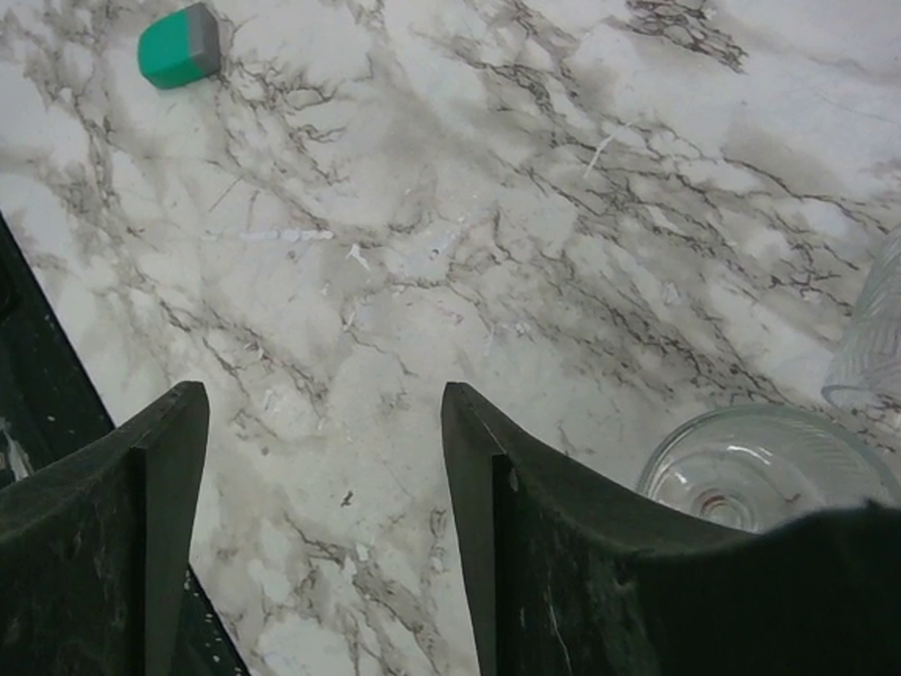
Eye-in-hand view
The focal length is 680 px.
The horizontal offset in the image from the tool tip to the marble at <542, 166> is 0.105 m to the right.
The horizontal offset in the image from the tool tip to the green block at <178, 55> is 0.103 m to the left.
Projected onto the approach axis, the distance from the fingertips to the green block at <178, 55> comes to 0.318 m.
The remaining forward travel before the fingers are even with the marble at <542, 166> is 0.200 m.
